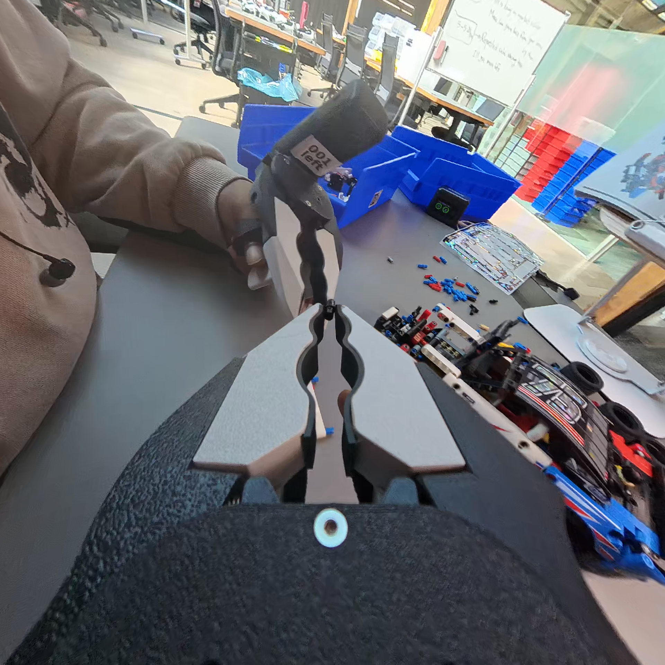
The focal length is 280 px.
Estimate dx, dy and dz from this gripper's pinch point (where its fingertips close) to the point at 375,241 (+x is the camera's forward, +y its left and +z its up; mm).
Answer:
(322, -73, 141)

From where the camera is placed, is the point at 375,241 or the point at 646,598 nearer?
the point at 646,598

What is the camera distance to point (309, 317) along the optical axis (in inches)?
4.69

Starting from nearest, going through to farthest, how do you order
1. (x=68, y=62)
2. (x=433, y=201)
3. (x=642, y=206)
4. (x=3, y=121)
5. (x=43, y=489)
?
(x=43, y=489) → (x=3, y=121) → (x=68, y=62) → (x=642, y=206) → (x=433, y=201)

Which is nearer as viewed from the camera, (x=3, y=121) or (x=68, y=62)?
(x=3, y=121)

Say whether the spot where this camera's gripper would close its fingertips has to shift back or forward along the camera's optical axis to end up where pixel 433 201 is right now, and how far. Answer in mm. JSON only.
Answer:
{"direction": "forward", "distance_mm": 466}

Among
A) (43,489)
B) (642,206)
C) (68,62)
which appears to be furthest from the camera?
(642,206)

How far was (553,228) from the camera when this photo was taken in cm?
393.0

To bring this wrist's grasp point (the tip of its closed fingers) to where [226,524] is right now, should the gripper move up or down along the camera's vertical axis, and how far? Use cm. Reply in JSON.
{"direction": "down", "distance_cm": 4.9}

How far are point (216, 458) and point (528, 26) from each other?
359.2 centimetres

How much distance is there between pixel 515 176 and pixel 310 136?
5.798 meters

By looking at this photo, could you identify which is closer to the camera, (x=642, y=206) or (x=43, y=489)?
(x=43, y=489)

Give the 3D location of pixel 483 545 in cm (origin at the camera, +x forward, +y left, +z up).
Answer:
(4.7, -2.6, -3.6)

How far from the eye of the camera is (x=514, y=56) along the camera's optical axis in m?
2.311

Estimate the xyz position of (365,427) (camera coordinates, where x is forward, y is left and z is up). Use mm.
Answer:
(72, -8, -25)

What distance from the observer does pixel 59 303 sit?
0.634 ft

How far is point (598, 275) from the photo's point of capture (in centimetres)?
306.7

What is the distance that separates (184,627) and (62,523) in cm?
17.4

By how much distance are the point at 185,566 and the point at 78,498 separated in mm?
172

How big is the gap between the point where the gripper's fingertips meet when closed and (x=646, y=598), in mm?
329

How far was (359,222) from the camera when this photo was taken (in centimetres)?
50.4

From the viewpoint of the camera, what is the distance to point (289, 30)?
2.241 metres

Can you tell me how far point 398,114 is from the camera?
294.4cm

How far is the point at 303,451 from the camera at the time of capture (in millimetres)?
71

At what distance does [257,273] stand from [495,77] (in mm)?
3389

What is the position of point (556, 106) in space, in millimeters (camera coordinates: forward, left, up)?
(3848, -3093, 3112)

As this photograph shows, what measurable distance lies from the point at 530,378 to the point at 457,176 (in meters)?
0.558
